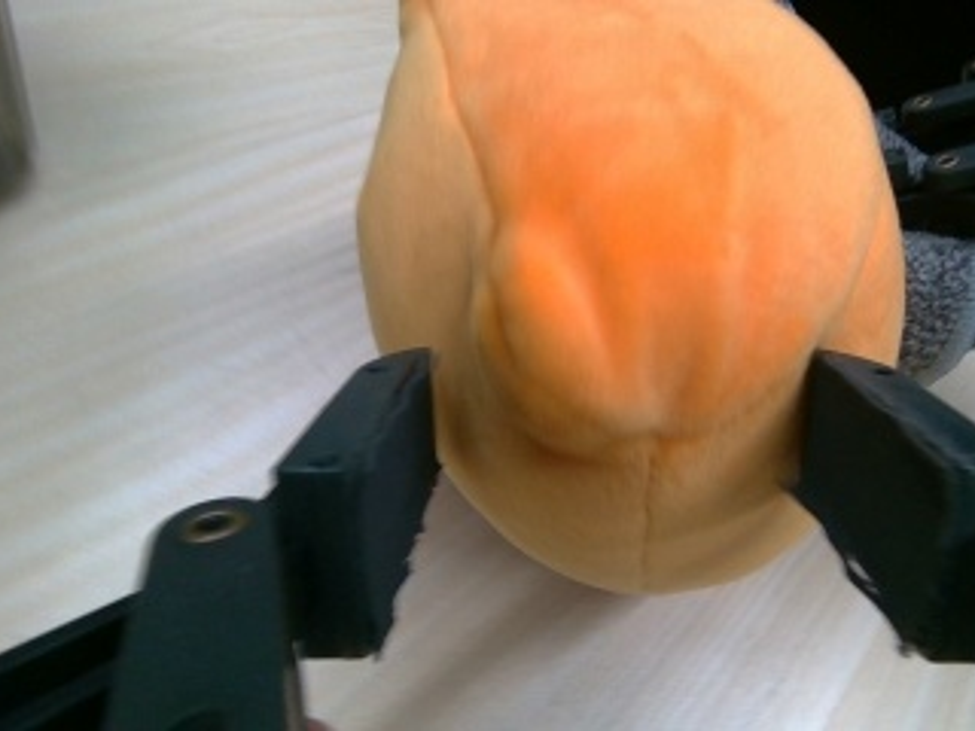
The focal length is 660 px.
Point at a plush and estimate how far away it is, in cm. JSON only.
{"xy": [632, 275], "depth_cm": 9.7}
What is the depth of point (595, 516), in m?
0.098
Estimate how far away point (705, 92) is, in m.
0.094
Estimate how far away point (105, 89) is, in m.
0.230
